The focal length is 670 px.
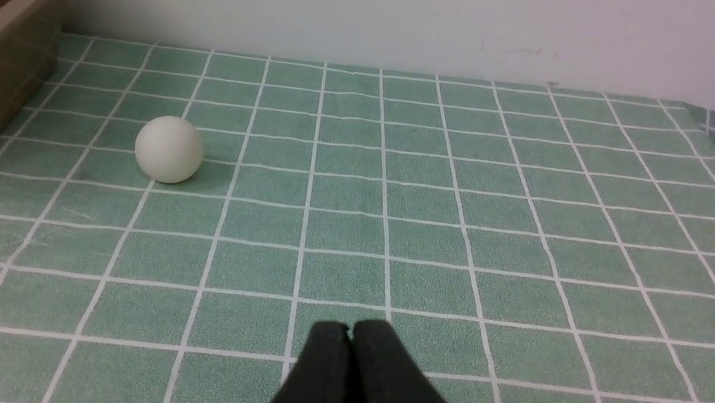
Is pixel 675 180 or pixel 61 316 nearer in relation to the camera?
pixel 61 316

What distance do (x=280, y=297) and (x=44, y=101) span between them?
0.257 meters

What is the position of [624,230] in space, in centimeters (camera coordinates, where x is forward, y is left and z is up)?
(43.6, -16.8, -1.8)

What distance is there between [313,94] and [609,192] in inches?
9.15

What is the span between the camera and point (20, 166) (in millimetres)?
407

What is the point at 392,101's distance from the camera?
54.7 centimetres

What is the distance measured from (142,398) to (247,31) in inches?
14.63

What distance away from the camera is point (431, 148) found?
49.2 centimetres

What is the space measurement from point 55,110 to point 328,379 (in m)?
0.439

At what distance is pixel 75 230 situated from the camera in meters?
0.367

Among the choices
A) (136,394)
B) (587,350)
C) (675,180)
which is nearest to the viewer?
(136,394)

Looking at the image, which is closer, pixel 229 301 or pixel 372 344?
pixel 372 344

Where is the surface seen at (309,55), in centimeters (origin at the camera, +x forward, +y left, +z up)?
(59.0, 4.2, 12.8)

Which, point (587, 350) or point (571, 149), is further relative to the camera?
point (571, 149)

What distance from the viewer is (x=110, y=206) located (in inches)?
15.29

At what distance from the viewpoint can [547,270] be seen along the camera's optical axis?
39.3 centimetres

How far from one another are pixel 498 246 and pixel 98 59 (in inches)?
13.94

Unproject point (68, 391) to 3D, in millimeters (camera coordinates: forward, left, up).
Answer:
(283, 122, -80)

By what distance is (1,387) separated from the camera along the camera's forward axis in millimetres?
280

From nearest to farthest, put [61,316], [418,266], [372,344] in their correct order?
1. [372,344]
2. [61,316]
3. [418,266]

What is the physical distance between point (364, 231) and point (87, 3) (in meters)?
0.340

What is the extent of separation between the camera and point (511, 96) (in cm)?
58.2

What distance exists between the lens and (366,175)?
45.2 cm
